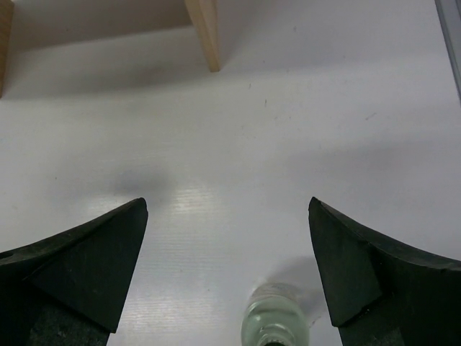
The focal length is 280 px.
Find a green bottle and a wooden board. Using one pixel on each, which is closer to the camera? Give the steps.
Green bottle: at (274, 322), depth ~ 23.1 cm
Wooden board: at (202, 19), depth ~ 33.8 cm
Comparison: 23.1 < 33.8
Closer to the camera: green bottle
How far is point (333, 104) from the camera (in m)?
0.407
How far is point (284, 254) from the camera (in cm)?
37.1
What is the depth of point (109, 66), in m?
0.469
